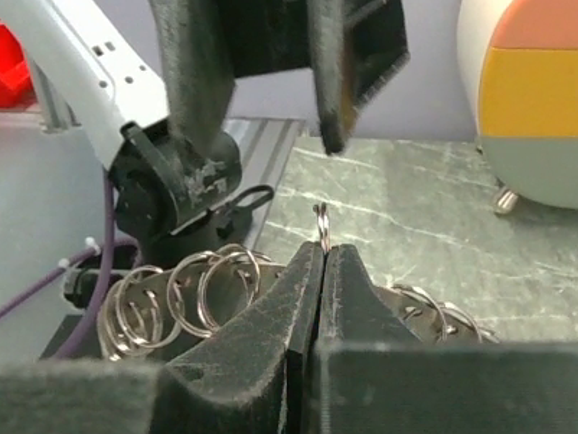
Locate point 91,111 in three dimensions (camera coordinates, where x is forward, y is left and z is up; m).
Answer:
(0.457, 0.139, 0.075)

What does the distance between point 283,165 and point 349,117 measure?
538 mm

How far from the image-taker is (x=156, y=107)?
0.46 m

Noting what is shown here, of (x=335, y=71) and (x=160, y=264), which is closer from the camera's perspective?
(x=335, y=71)

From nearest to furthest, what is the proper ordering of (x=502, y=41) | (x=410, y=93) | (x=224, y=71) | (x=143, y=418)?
(x=143, y=418), (x=224, y=71), (x=502, y=41), (x=410, y=93)

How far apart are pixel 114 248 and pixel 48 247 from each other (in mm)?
97

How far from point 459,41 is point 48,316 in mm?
453

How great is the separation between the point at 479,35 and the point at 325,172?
0.754ft

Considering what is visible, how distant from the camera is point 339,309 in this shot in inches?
3.90

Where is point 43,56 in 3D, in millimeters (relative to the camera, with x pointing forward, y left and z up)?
(461, 174, 115)

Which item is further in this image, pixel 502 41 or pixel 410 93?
pixel 410 93

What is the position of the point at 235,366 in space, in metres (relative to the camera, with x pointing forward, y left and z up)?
(0.078, 0.006, -0.018)

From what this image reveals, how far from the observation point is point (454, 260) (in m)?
0.55

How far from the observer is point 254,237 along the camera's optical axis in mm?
593

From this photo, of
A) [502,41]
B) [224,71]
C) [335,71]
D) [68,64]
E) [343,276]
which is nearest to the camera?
[343,276]

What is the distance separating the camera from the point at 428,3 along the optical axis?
64.8 centimetres

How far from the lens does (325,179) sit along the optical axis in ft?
2.19

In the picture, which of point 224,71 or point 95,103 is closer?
point 224,71

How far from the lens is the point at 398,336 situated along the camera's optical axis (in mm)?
87

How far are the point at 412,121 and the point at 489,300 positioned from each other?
289 mm

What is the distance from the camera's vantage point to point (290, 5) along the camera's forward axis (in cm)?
21.2

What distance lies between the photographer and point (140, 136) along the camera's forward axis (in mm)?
439

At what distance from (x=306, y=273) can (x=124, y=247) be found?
17.52 inches
